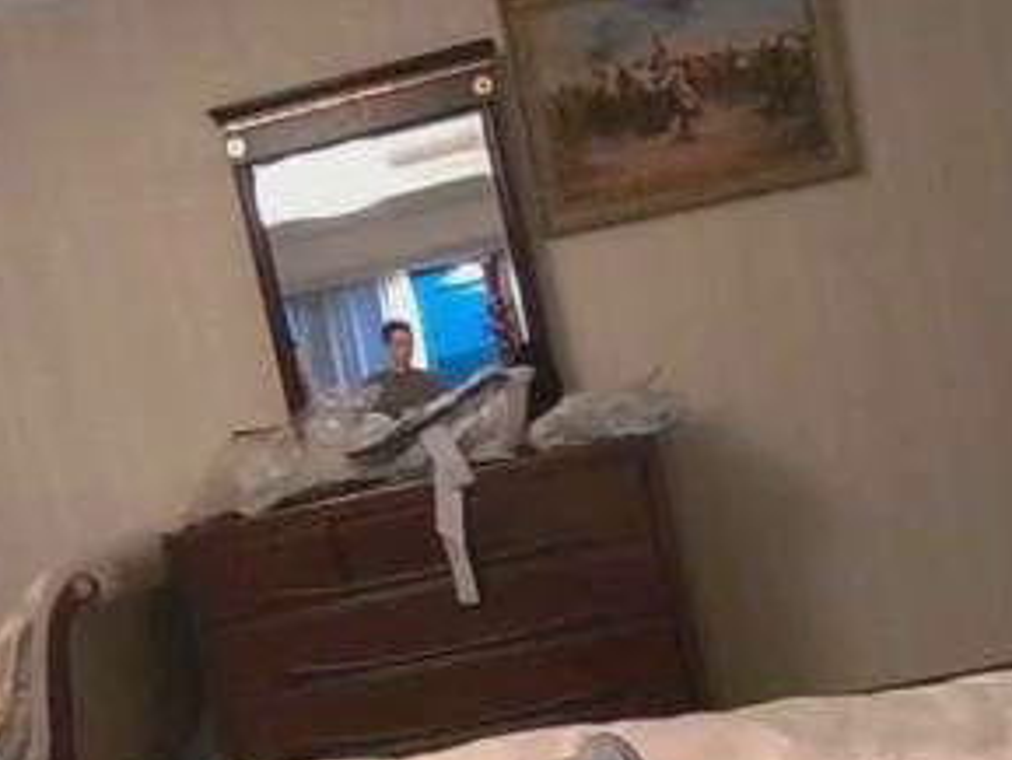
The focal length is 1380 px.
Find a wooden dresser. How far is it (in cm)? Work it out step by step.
Pixel: (337, 642)
Edge pixels: (200, 652), (672, 570)
Apparent size = √((672 - 200)² + (652 - 570)²) = 479 px
Actual size ≈ 113.3 cm
Distance = focal length × actual size / apparent size = 1380 × 113.3 / 479 = 326.4 cm
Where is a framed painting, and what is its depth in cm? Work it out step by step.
Pixel: (681, 82)
Edge pixels: (523, 114), (838, 47)
Apparent size = √((838 - 523)² + (114 - 47)²) = 322 px
Actual size ≈ 80.9 cm
Distance = focal length × actual size / apparent size = 1380 × 80.9 / 322 = 346.7 cm
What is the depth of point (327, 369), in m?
3.595
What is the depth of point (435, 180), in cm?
351.5
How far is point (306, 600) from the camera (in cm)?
320.3
